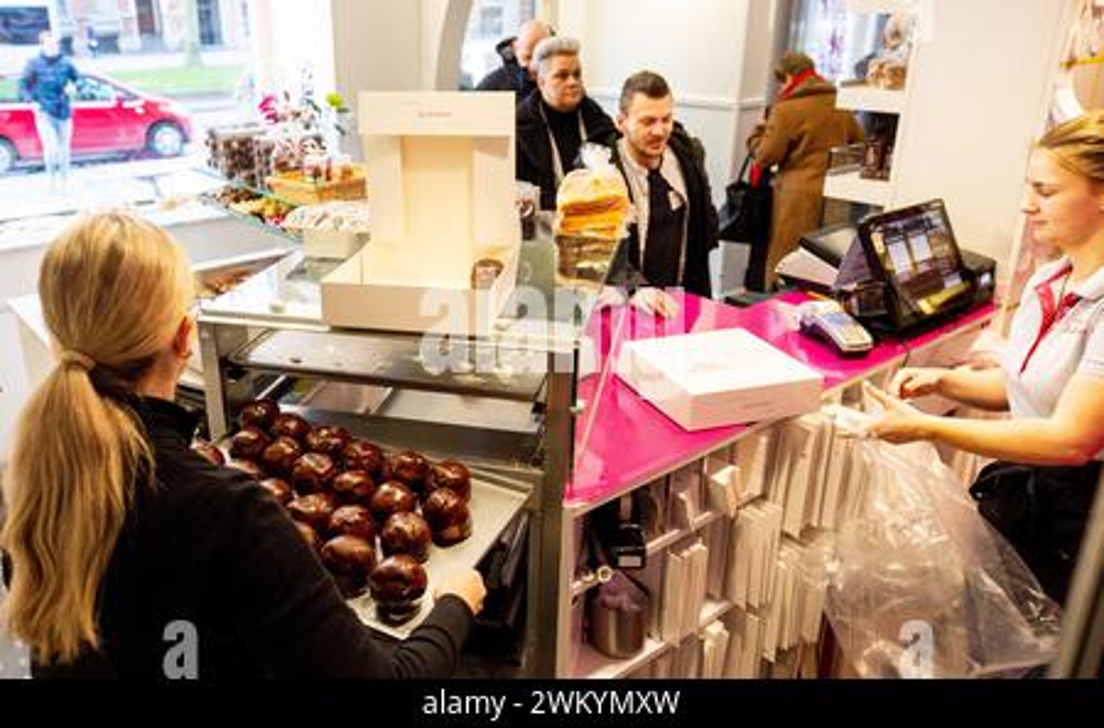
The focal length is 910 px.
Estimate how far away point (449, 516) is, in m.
1.445
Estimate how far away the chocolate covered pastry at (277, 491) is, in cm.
147.9
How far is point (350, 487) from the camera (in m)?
1.490
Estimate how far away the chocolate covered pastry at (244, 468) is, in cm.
153.9
